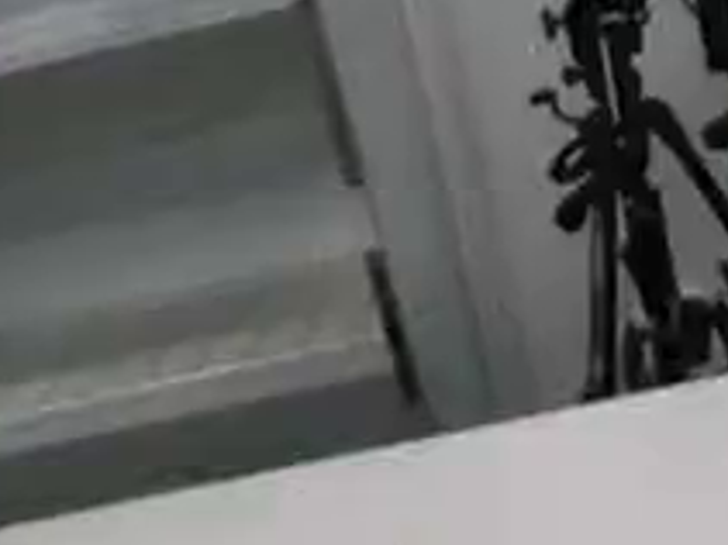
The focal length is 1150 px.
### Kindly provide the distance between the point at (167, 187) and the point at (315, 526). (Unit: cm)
98.4 centimeters

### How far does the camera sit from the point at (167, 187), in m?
1.558 meters

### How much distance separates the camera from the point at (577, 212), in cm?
122.3 centimeters

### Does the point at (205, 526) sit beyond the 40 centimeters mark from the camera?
Yes

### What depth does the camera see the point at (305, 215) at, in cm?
153.5 centimeters

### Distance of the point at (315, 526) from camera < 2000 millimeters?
Yes

